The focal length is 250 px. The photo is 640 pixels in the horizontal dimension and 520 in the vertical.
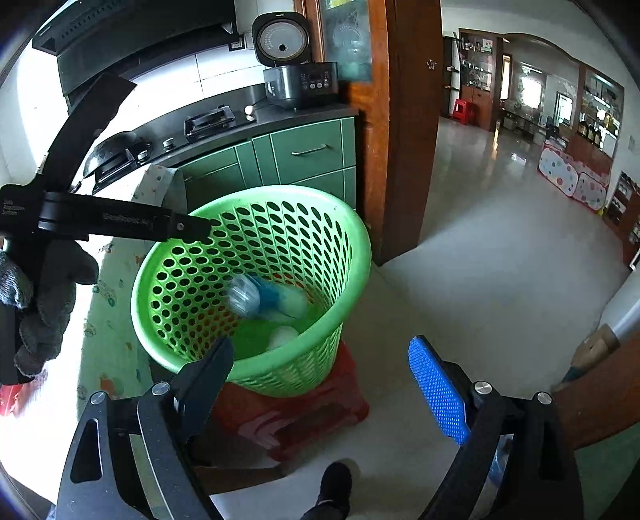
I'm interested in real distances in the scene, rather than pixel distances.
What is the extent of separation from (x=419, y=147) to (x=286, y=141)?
1.730 ft

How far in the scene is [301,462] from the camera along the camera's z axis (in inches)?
26.16

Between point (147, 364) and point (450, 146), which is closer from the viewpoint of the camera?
point (147, 364)

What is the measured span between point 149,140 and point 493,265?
6.490 ft

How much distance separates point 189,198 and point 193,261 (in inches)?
20.38

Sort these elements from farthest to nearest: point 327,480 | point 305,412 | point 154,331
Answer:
point 327,480
point 305,412
point 154,331

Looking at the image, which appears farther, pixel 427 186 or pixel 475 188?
pixel 475 188

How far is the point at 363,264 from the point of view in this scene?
0.707ft

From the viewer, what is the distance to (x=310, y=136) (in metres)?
0.77

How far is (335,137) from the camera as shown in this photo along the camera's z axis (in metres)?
0.81

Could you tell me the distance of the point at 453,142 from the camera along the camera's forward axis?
2586mm

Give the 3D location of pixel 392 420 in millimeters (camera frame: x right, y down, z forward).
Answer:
(264, 531, 742)

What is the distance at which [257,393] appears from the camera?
0.38 metres

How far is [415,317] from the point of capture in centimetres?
102.2

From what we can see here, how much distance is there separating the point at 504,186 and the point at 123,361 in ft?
9.16

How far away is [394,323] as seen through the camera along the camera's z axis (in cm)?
101.2

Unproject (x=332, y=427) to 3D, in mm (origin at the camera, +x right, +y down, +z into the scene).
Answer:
(38, 455, 620)
